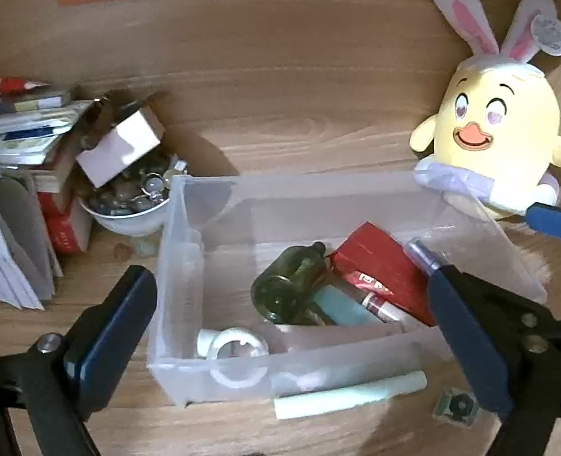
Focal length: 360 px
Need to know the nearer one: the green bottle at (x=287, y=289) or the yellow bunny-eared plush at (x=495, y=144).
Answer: green bottle
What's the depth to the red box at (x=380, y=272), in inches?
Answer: 11.1
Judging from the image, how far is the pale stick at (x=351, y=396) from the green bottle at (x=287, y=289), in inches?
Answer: 3.4
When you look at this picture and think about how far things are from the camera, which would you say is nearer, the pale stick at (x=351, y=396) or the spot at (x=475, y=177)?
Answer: pale stick at (x=351, y=396)
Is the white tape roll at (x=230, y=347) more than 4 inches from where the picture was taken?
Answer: Yep.
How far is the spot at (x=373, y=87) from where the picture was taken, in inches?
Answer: 14.4
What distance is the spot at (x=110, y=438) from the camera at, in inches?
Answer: 7.5
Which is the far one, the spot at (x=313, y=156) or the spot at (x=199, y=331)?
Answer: spot at (x=313, y=156)
